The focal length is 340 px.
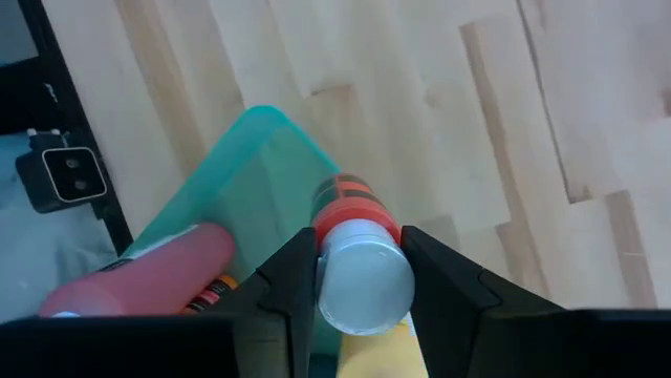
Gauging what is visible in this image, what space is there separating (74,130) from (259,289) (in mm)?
320

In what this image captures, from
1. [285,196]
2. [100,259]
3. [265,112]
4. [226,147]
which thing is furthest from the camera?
[100,259]

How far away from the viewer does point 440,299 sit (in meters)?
0.074

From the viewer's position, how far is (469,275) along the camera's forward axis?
2.82 inches

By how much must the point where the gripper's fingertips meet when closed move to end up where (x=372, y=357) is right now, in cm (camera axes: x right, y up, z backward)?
(0.7, -5.8, -4.2)

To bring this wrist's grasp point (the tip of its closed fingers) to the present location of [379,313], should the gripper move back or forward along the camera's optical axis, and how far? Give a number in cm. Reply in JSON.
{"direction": "back", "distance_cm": 1.9}

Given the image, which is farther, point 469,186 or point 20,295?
point 20,295

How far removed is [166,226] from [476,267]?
235mm

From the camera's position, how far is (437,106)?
26.4 cm

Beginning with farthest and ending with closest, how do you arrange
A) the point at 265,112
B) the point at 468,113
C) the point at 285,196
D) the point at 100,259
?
the point at 100,259 → the point at 285,196 → the point at 468,113 → the point at 265,112

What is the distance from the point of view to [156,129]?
29.3 centimetres

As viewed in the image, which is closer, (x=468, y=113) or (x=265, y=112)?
(x=265, y=112)

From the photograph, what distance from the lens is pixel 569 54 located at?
248mm

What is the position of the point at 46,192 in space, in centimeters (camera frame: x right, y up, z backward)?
(-21.3, -0.5, -25.1)

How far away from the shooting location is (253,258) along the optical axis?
297mm

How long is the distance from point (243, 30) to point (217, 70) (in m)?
0.038

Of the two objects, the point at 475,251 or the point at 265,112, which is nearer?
the point at 265,112

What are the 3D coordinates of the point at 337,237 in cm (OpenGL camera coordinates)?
(0.1, -1.5, -9.6)

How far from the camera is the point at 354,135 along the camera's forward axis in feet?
0.898

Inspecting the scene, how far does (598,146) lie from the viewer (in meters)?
0.254

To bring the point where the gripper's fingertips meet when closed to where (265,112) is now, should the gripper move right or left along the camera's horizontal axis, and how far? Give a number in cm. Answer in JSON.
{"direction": "left", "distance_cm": 5.3}

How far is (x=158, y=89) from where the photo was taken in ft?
0.944

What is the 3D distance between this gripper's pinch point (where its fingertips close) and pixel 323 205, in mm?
27

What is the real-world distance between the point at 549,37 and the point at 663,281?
0.207 metres

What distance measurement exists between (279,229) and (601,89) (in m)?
0.269

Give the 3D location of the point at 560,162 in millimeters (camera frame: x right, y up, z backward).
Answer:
(173, 18, -258)

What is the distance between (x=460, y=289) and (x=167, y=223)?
0.235m
